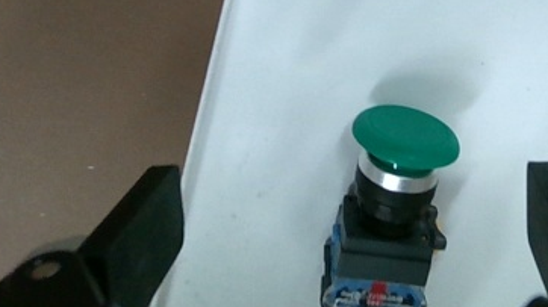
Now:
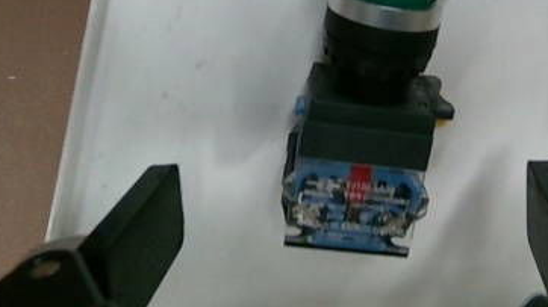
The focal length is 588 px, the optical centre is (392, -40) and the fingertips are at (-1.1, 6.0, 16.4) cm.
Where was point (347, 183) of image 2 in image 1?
[369, 294]
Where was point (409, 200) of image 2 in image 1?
[412, 306]
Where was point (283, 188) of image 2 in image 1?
[323, 294]
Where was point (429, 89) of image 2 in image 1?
[428, 220]
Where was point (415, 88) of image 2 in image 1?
[419, 222]
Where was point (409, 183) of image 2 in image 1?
[413, 294]
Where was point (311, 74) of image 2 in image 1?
[342, 204]
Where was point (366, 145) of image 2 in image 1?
[383, 269]
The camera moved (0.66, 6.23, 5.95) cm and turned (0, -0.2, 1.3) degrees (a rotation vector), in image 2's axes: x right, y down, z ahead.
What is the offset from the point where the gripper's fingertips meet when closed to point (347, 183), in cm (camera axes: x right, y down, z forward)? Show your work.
Match in image 1: (369, 294)
Lens distortion: small
Without the rotation = (369, 294) rotated by (0, 0.2, -1.3) degrees = (379, 294)
Parallax in y = 294 - 183 = 111 px
Pixels from centre = 294 - (-40) = 334 px
Depth = (focal length * move down - pixels from centre * move ahead) / parallax = (588 * 6.23 - 334 * 5.95) / 111 = (3663.24 - 1987.3) / 111 = 1675.94 / 111 = 15.1 cm
Right of the camera = (x - centre x) * depth / focal length = (347 - 392) * 15.1 / 588 = -1.2 cm
Down from the camera = (y - centre y) * depth / focal length = (183 - (-40)) * 15.1 / 588 = 5.7 cm
From the fingertips = (right, down, depth) - fingertips = (-1.2, 5.7, 15.1) - (-1.1, 6.0, 16.4) = (-0.1, -0.3, -1.3) cm
Between the fingers? yes
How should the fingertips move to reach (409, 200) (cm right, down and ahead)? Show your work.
Match in image 1: (412, 306)
Lens distortion: small
Without the rotation = (412, 306) rotated by (0, 0.2, -1.3) degrees = (422, 305)
Parallax in y = 305 - 200 = 105 px
Pixels from centre = 305 - (-40) = 345 px
Depth = (focal length * move down - pixels from centre * move ahead) / parallax = (588 * 6.23 - 345 * 5.95) / 105 = (3663.24 - 2052.75) / 105 = 1610.49 / 105 = 15.3 cm
Right of the camera = (x - centre x) * depth / focal length = (409 - 392) * 15.3 / 588 = 0.4 cm
Down from the camera = (y - centre y) * depth / focal length = (200 - (-40)) * 15.3 / 588 = 6.2 cm
From the fingertips = (right, down, depth) - fingertips = (0.4, 6.2, 15.3) - (-1.1, 6.0, 16.4) = (1.5, 0.2, -1.1) cm
Between the fingers? yes
